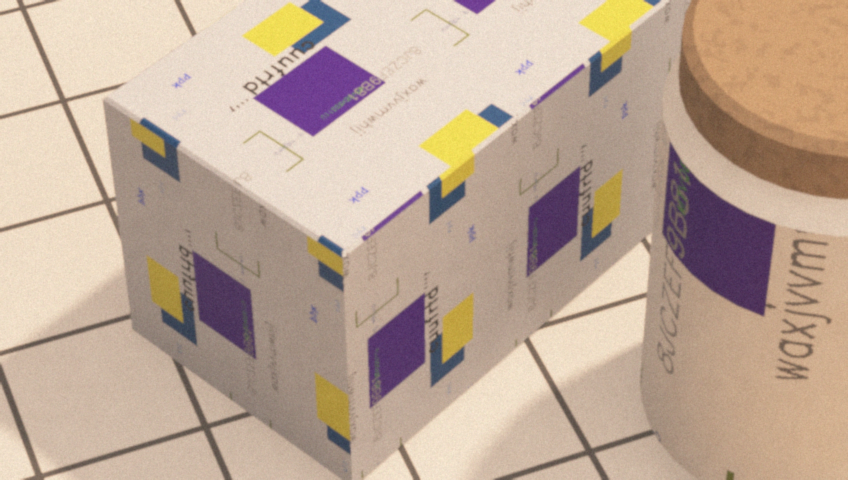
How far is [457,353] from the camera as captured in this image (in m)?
0.569

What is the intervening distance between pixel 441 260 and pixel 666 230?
4.9 centimetres

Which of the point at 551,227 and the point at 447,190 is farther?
the point at 551,227

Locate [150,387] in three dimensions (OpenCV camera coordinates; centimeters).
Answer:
(-6.1, 3.3, 58.4)

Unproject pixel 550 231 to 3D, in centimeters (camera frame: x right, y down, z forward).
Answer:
(2.8, -0.2, 57.5)

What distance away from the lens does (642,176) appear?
0.597 meters

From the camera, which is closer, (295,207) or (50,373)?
(295,207)

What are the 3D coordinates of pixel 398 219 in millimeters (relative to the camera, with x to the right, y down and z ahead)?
(-5, -4, 521)

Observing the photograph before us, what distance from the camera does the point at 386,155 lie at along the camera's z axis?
20.87 inches

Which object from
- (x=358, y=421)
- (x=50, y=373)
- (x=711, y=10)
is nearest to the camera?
(x=711, y=10)

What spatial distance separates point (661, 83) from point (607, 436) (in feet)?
0.260

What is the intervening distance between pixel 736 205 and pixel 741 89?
2.3cm

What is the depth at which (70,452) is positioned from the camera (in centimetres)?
57.1

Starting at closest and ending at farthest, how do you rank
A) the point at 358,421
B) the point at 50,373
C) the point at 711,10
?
the point at 711,10, the point at 358,421, the point at 50,373

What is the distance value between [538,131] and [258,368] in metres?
0.079

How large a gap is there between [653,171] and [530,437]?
7.1 centimetres

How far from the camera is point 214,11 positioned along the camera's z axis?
0.672 m

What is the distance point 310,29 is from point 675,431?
0.115 meters

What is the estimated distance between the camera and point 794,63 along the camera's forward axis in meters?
0.494

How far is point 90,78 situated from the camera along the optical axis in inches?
25.79

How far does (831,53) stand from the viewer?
0.496m

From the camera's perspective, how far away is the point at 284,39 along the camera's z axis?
555 millimetres
